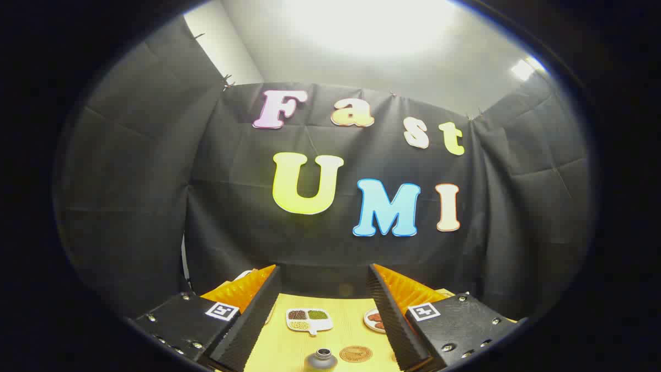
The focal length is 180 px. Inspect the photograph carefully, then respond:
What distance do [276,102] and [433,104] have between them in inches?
44.04

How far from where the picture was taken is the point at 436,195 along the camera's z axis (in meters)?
0.84

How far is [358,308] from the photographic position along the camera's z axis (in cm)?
52.4

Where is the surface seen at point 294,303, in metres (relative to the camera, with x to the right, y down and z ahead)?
(-0.139, 0.525, 0.558)

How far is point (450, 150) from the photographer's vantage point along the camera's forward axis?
92.9cm

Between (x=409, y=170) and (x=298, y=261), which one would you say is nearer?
(x=298, y=261)

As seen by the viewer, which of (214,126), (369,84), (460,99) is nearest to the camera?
(214,126)

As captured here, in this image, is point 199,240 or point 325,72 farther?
point 325,72

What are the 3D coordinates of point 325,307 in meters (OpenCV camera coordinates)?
(-0.015, 0.519, 0.530)

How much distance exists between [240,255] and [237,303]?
76.7 cm

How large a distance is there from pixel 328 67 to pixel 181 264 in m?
2.25

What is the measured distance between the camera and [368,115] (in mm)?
935

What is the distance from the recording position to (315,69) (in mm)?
1615

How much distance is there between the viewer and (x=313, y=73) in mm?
1678

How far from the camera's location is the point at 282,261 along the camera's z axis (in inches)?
27.66

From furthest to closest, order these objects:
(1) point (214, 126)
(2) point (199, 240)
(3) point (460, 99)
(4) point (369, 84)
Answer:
(4) point (369, 84)
(3) point (460, 99)
(1) point (214, 126)
(2) point (199, 240)

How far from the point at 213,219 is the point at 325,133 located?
28.65 inches

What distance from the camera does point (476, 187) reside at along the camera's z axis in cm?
87.1

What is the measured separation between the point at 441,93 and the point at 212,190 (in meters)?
1.92

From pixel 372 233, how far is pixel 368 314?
39.9cm

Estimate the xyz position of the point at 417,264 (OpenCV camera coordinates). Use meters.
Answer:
(0.436, 0.436, 0.746)

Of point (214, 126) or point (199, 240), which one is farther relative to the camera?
point (214, 126)

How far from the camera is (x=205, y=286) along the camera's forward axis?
0.64 metres
